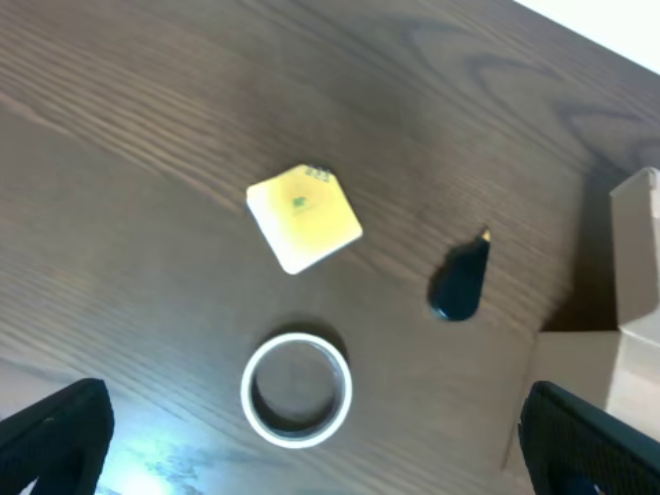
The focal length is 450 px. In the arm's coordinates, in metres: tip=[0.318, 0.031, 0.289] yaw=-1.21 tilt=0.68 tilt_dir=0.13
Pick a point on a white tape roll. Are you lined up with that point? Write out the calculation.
White tape roll: at (292, 439)
Spot straight below the gripper: (250, 355)
Error right in the picture ≈ 0.035 m
Error up in the picture ≈ -0.067 m
Picture right, in the arm's axes = (cos(yaw), sin(yaw)) = (cos(-1.21), sin(-1.21)) = (0.353, -0.936)
Picture up, in the arm's axes = (-sin(yaw), cos(yaw)) = (0.936, 0.353)
Move = error right × picture right + error up × picture up = 0.035 × (0.353, -0.936) + (-0.067) × (0.936, 0.353) = (-0.050, -0.056) m
Target = tip + move = (0.318, 0.031) + (-0.050, -0.056) = (0.268, -0.025) m
Distance to move = √((-0.050)² + (-0.056)²) = 0.075 m
Lined up (within 0.02 m)? 0.075 ≥ 0.02, so no
